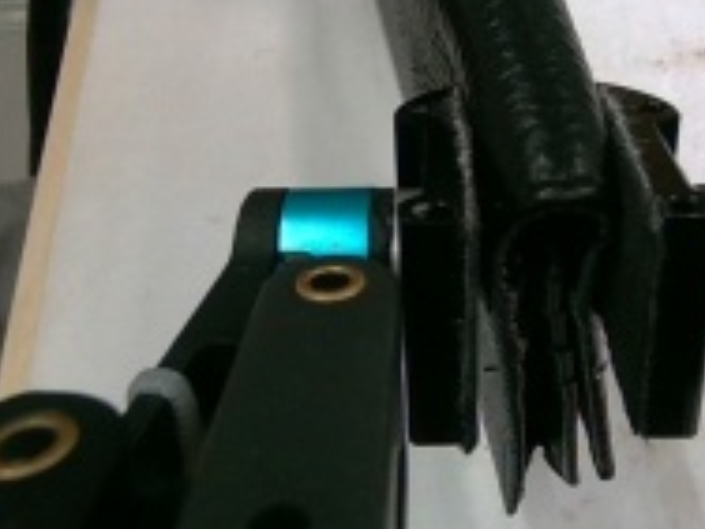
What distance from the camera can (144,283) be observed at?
227 mm

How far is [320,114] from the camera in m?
0.26

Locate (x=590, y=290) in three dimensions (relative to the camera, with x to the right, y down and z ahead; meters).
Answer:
(0.029, 0.003, 0.097)

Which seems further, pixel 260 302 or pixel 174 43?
pixel 174 43

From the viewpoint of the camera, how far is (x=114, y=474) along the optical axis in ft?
0.20

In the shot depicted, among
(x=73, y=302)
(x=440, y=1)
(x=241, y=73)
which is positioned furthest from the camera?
(x=241, y=73)

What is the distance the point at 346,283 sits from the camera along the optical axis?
7.9cm

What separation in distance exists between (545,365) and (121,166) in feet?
0.61

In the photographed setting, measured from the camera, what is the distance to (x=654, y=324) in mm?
84

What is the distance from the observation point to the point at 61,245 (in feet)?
0.79

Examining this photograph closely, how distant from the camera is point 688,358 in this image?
86mm

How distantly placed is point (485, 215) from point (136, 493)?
1.96 inches

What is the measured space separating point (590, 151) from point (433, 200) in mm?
20

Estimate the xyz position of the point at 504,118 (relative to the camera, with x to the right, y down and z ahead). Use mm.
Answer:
(19, -18, 98)

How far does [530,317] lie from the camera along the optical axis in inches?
3.87

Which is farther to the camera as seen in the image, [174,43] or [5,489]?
[174,43]

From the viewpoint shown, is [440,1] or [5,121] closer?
[440,1]

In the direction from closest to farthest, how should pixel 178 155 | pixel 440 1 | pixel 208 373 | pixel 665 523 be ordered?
1. pixel 208 373
2. pixel 440 1
3. pixel 665 523
4. pixel 178 155

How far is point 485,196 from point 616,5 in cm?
21.7

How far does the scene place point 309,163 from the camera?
24.8 cm

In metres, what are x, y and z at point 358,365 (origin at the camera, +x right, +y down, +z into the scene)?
(0.001, 0.008, 0.067)

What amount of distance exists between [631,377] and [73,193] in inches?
7.83
